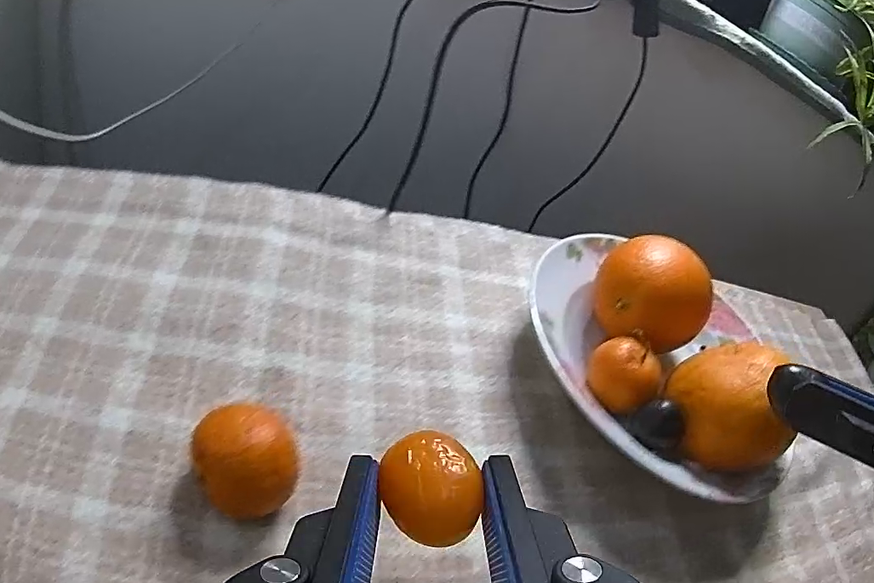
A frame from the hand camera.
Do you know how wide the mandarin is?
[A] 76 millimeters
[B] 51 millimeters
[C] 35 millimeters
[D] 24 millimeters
[D] 24 millimeters
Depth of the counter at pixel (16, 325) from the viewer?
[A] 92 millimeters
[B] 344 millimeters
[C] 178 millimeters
[C] 178 millimeters
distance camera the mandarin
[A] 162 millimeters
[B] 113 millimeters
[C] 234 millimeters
[B] 113 millimeters
